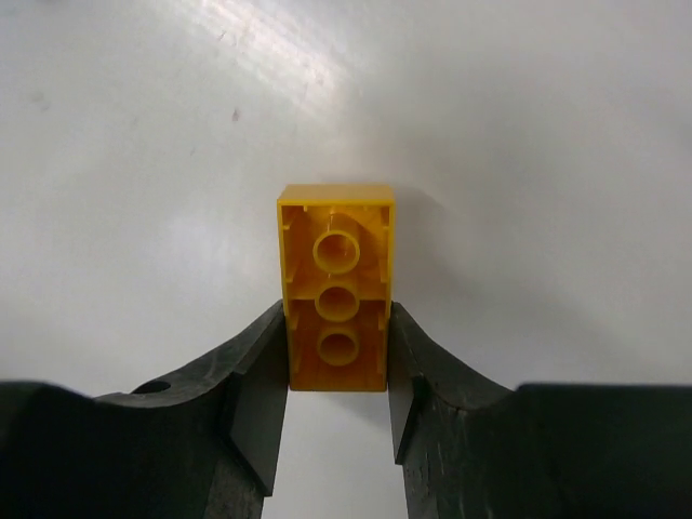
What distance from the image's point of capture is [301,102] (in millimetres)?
152

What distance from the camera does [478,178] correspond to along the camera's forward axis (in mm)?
159

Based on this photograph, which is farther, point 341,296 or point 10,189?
point 10,189

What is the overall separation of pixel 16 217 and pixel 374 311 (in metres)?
0.151

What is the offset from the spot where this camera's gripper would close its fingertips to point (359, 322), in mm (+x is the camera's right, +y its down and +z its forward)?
(7, 2, -13)

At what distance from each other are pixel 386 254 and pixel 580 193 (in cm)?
8.6

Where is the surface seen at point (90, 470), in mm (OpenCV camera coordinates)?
(-26, 21, 42)

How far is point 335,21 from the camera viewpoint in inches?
5.60

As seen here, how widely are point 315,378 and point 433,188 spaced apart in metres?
0.082

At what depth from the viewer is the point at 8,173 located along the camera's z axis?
16.4 centimetres

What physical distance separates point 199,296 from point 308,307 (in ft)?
0.226

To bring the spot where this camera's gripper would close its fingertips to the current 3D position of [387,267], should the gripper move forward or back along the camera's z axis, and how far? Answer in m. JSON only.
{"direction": "back", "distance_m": 0.024}

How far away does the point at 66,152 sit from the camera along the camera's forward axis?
0.160 m

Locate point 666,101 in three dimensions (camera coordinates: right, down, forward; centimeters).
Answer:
(11.0, -5.5, 14.8)

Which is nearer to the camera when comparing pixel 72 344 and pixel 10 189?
pixel 10 189

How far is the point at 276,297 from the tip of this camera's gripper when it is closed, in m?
0.041

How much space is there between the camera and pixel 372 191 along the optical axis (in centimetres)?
13.1

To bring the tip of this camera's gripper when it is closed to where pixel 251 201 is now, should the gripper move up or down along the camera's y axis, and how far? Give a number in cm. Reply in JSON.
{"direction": "up", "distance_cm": 4.0}

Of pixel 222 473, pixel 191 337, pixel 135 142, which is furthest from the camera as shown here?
pixel 191 337

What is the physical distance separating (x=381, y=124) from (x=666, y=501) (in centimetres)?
14.1

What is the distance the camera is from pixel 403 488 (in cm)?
9.2

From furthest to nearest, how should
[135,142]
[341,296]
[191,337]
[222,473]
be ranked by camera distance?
[191,337] → [135,142] → [341,296] → [222,473]

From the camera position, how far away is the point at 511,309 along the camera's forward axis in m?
0.178

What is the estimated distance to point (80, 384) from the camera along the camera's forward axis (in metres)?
0.198

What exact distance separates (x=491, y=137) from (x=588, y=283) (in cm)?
7.4

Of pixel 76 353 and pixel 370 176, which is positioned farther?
pixel 76 353

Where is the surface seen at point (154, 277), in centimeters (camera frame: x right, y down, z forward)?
(-8.5, 0.9, 17.7)
